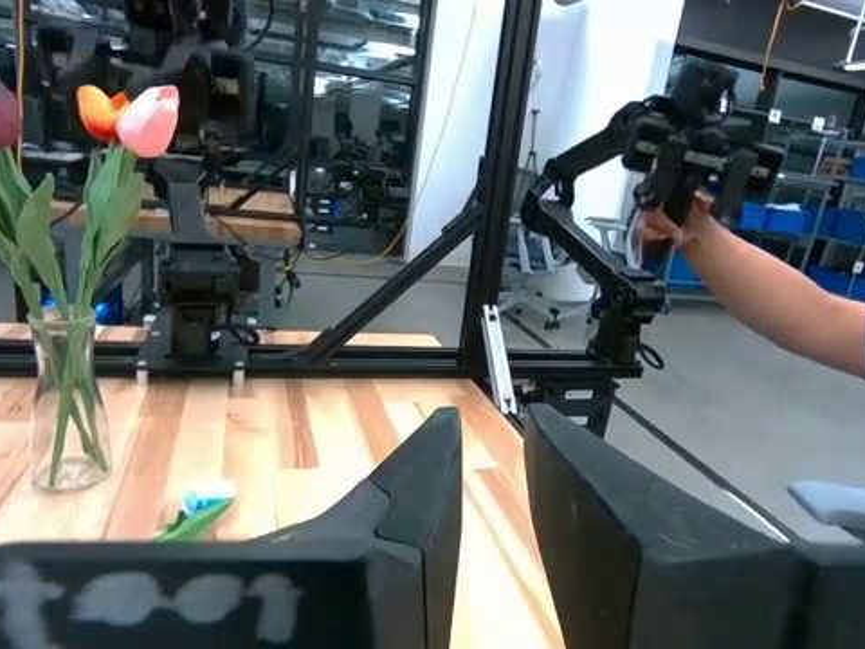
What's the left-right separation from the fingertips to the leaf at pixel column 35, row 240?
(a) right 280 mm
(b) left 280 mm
(b)
